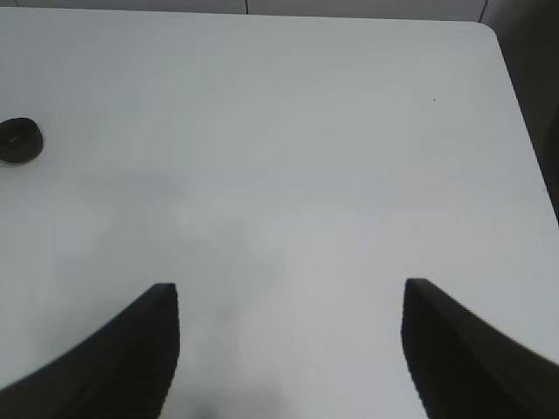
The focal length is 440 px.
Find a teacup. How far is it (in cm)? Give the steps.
Position in the image: (19, 140)
Edges: (21, 118), (21, 164)
Apparent span = 164 - 118 = 46 px
Real span ≈ 4.7 cm
Depth = focal length * real span / apparent span = 440 * 4.7 / 46 = 45.0 cm
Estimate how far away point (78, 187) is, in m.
0.421
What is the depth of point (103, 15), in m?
0.591
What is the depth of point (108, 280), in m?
0.366
